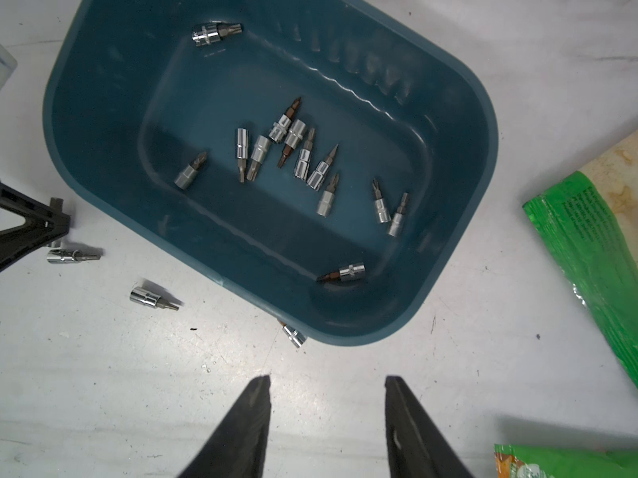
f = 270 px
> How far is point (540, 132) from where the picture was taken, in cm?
It's 20.1 centimetres away.
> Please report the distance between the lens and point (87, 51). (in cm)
It's about 16.1 centimetres away.
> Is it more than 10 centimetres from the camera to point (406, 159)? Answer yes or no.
Yes
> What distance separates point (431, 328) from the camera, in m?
About 0.214 metres.
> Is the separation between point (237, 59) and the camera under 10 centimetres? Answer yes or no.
No
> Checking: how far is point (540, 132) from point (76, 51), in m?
Around 0.312 metres.
